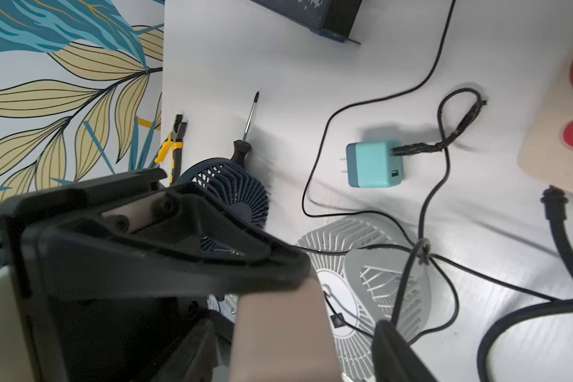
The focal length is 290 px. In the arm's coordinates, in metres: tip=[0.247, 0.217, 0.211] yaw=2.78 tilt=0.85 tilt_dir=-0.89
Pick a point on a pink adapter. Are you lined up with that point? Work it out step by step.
Pink adapter: pixel (278, 331)
Going straight down, the gripper lands at: (465, 222)
Gap right in the image: about 0.011 m (measured parallel to the ground, though from here the point appears left of the landing spot)
Gap up in the image: about 0.015 m (measured parallel to the ground, though from here the point appears below the landing spot)
Image right, in the arm's axes = (cos(yaw), sin(yaw)) = (cos(2.78), sin(2.78)) = (-0.935, 0.354)
Image up, in the arm's axes = (-sin(yaw), cos(yaw)) = (-0.354, -0.935)
Move = gap right * image right + gap up * image up = 0.011 * (-0.935, 0.354) + 0.015 * (-0.354, -0.935) = (-0.016, -0.010) m
New position = tip + move = (0.247, 0.217) + (-0.016, -0.010) = (0.231, 0.207) m
Length of the move = sqrt((-0.016)^2 + (-0.010)^2) = 0.019 m
Lined up (within 0.02 m)? 0.019 < 0.02, so yes
